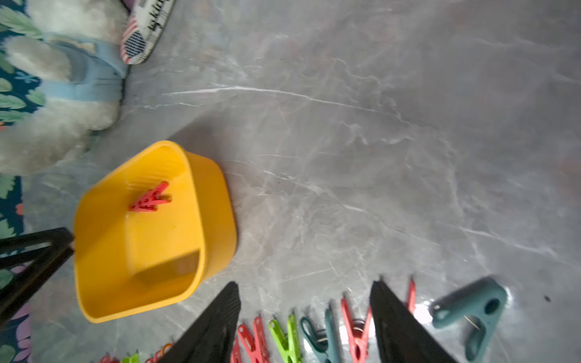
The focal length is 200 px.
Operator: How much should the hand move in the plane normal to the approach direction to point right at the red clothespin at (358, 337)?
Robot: 54 millimetres to the right, 122 millimetres down
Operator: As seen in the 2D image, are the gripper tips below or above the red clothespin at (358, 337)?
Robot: above
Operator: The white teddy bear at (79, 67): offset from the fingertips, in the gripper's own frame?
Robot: 328 millimetres to the left, 89 millimetres up, 270 millimetres forward
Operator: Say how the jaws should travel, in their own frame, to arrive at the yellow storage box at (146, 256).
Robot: 246 millimetres to the left, 162 millimetres down, 172 millimetres forward
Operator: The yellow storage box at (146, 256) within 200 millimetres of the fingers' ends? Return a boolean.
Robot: false
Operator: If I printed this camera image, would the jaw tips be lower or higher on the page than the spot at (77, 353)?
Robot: higher
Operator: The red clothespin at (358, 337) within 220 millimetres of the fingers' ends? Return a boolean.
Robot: true
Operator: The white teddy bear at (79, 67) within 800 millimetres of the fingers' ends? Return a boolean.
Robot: true
